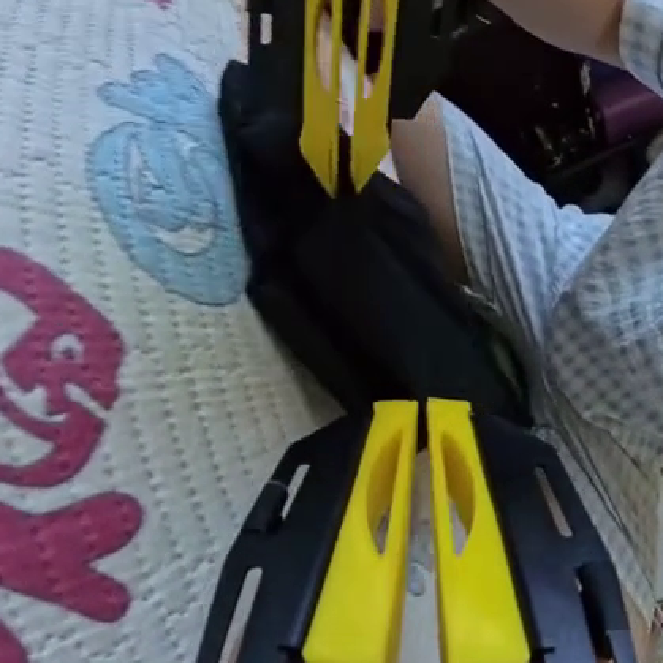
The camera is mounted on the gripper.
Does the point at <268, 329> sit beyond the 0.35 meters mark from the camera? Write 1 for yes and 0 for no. 0
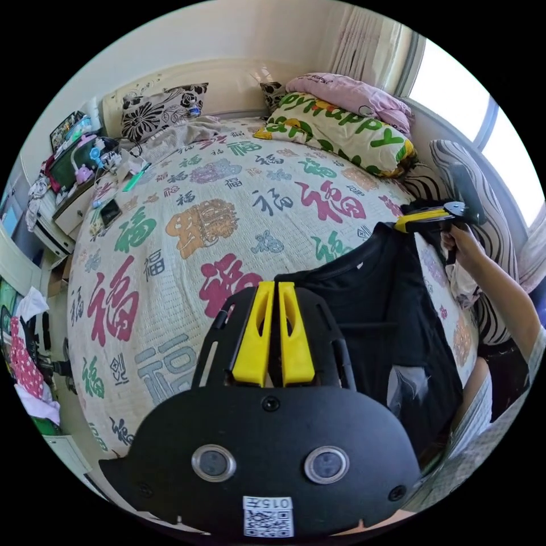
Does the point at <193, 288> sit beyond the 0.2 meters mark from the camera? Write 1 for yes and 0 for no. 1
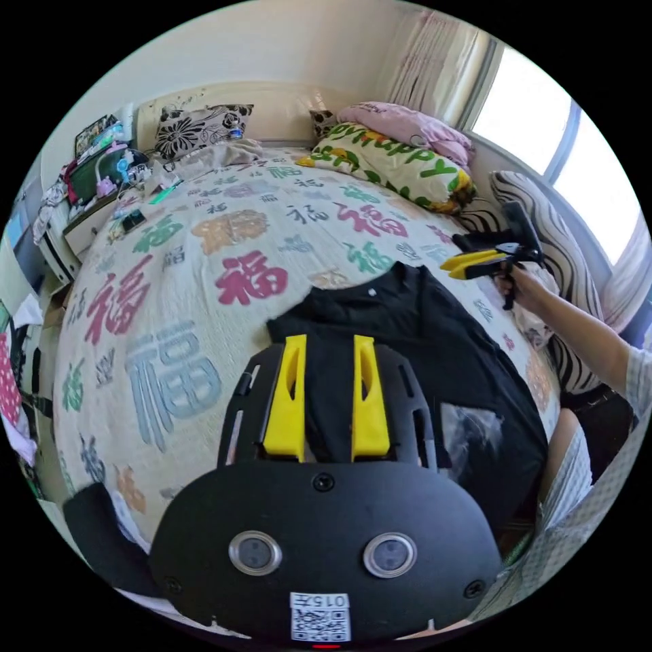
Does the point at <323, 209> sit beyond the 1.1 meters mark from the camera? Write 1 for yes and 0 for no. 0
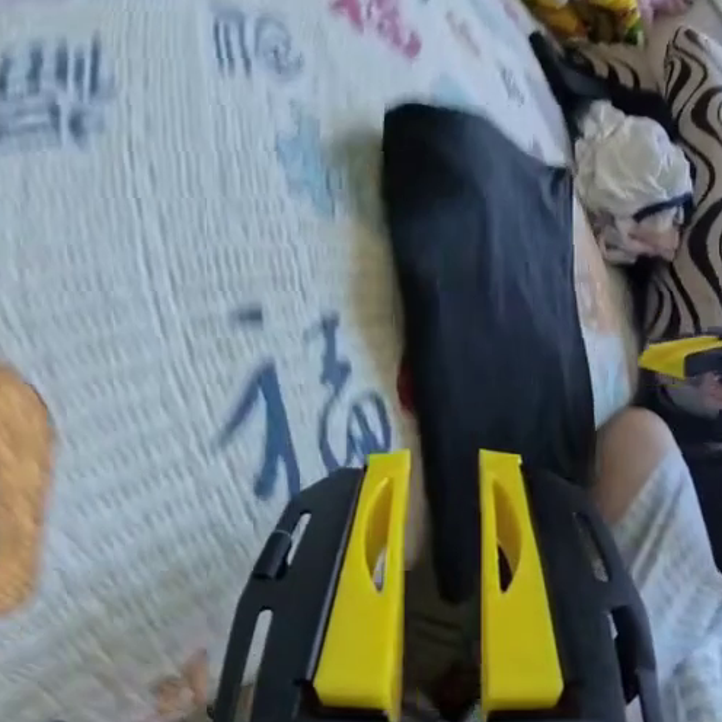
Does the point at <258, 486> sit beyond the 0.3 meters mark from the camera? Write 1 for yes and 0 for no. 0
